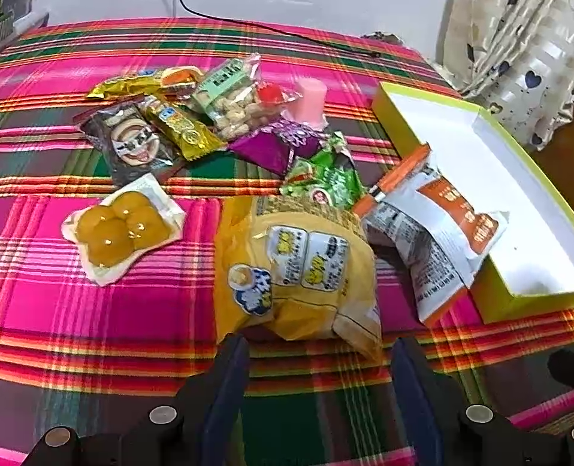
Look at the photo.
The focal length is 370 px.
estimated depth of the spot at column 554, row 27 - 0.626 meters
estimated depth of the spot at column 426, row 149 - 0.239 meters
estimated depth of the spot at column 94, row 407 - 0.144 meters
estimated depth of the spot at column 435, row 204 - 0.194 meters
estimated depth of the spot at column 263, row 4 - 0.733 meters
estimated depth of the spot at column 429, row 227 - 0.189 meters
